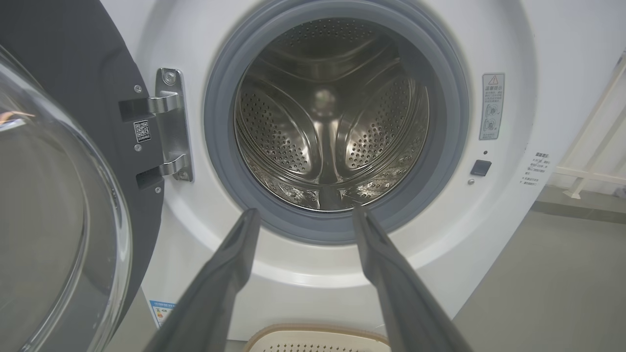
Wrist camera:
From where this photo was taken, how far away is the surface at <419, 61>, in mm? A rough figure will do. Roughly 274 millimeters
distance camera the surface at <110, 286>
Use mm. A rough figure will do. Roughly 167 millimeters
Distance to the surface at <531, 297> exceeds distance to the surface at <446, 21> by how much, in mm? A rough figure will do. Roughly 497 millimeters
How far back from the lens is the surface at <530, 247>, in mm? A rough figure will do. Roughly 989 millimeters
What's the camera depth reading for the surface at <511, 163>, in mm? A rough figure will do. Roughly 317 millimeters
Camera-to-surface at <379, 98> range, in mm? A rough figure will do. Roughly 615 millimeters
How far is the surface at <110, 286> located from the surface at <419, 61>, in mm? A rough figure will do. Roughly 360 millimeters
